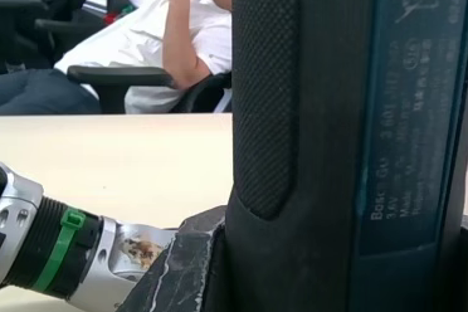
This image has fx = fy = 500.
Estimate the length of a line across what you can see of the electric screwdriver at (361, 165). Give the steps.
Actual span ~ 3.2 cm
Edge pixels: (234, 163), (464, 168)
Span in pixels = sqrt((464 - 234)**2 + (168 - 163)**2) = 230 px
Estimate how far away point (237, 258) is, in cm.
7.4
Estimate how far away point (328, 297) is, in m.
0.07
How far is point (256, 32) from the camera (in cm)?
6.1
